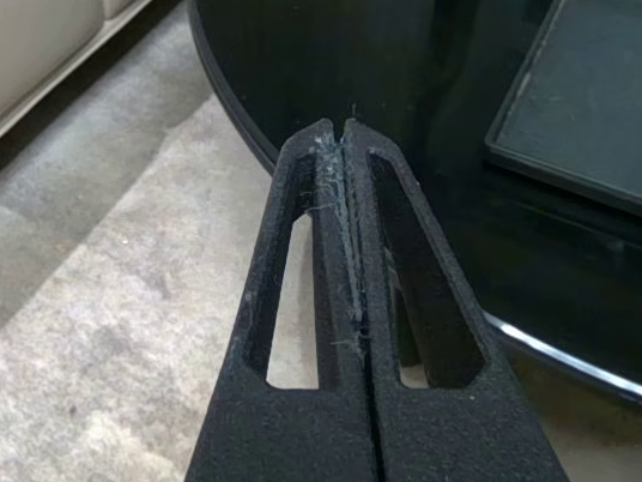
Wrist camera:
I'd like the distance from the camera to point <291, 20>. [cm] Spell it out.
Sixty-two centimetres

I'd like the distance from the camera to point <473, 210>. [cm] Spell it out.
Fifty centimetres

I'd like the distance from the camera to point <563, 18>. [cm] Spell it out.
Sixty-two centimetres

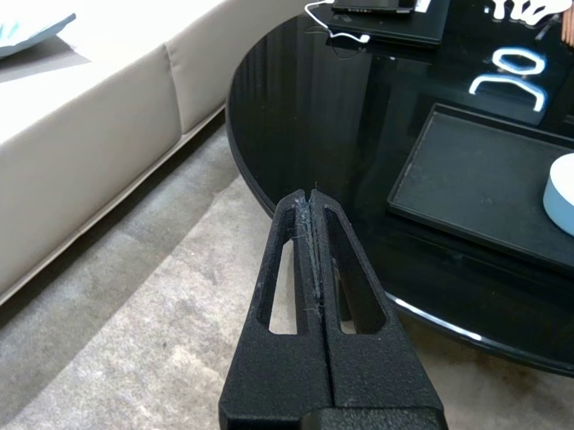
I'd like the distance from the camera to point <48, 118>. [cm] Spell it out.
Seventy-two centimetres

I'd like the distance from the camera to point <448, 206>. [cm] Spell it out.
Fifty-two centimetres

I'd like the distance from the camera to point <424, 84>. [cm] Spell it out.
Seventy-four centimetres

